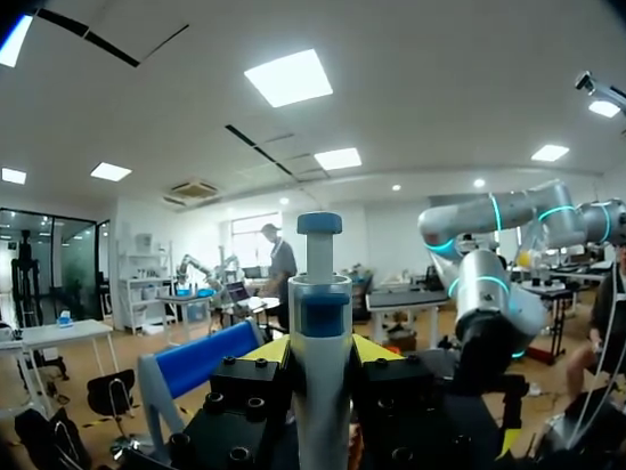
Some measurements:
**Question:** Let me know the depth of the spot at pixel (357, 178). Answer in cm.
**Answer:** 408.8 centimeters or so.

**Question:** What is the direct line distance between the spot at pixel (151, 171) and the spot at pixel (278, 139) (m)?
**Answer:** Estimated: 2.058 meters.

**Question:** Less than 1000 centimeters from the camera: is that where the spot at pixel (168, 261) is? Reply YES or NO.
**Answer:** YES

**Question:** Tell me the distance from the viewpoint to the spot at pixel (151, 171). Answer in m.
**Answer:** 3.004 meters or so.

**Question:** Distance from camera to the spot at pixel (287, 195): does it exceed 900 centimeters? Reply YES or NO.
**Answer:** NO

